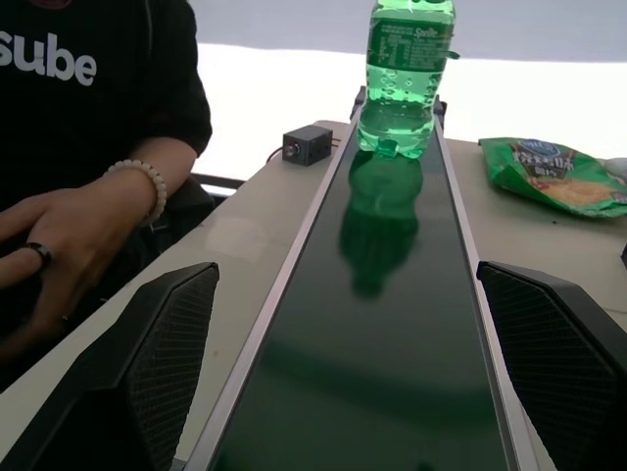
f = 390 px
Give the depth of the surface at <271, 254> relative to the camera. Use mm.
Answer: 321mm.
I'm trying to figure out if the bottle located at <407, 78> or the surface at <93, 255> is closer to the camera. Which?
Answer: The bottle located at <407, 78>.
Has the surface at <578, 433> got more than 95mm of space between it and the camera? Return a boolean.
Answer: False
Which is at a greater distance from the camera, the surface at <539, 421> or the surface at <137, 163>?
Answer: The surface at <137, 163>.
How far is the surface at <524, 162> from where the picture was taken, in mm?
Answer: 468mm.
